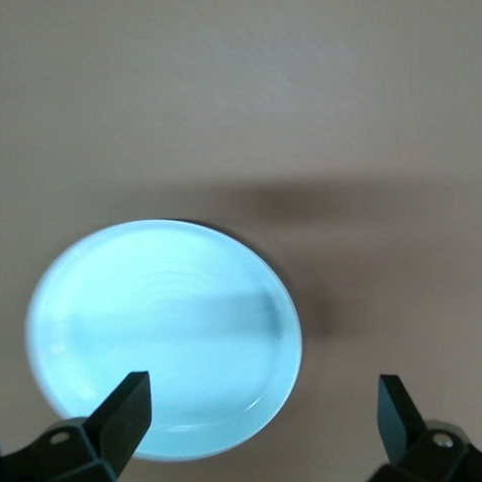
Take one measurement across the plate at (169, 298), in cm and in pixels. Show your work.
Physical size ≈ 19.2 cm
Opposite edges: (44, 273), (286, 399)
Apparent size = √((286 − 44)² + (399 − 273)²) = 273 px
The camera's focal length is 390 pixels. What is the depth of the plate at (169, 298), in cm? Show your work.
Distance from the camera = focal length × physical size / apparent size = 390 × 19.2 / 273 = 27.4 cm
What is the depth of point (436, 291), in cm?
28.2
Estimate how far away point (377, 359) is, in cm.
29.4
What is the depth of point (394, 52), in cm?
24.2
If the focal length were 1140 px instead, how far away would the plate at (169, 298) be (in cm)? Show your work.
Distance from the camera = focal length × physical size / apparent size = 1140 × 19.2 / 273 = 80.2 cm
